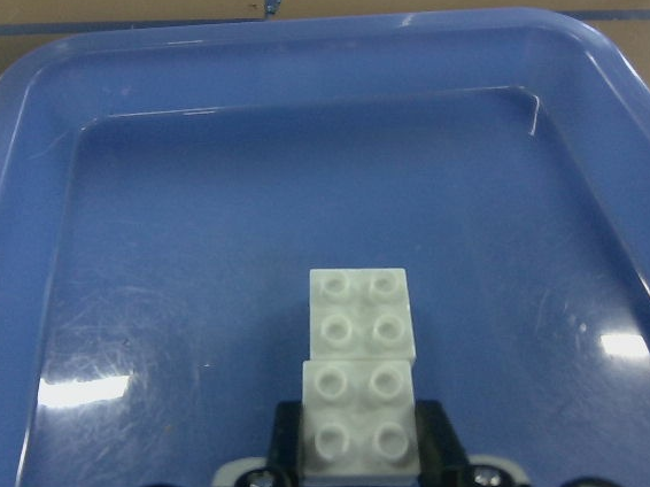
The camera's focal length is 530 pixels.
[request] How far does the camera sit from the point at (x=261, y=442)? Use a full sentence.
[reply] The camera is separated from the point at (x=261, y=442) by 16.3 cm.
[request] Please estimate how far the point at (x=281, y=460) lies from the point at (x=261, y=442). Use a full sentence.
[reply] As the crow flies, the point at (x=281, y=460) to the point at (x=261, y=442) is 4.2 cm.
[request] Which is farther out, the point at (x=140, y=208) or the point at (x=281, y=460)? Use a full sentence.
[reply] Looking at the point at (x=140, y=208) and the point at (x=281, y=460), the one further back is the point at (x=140, y=208).
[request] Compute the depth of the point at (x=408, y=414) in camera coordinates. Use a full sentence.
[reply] The estimated depth of the point at (x=408, y=414) from the camera is 14.7 cm.
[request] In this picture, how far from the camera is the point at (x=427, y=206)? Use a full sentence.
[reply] The photo places the point at (x=427, y=206) at a depth of 22.0 cm.
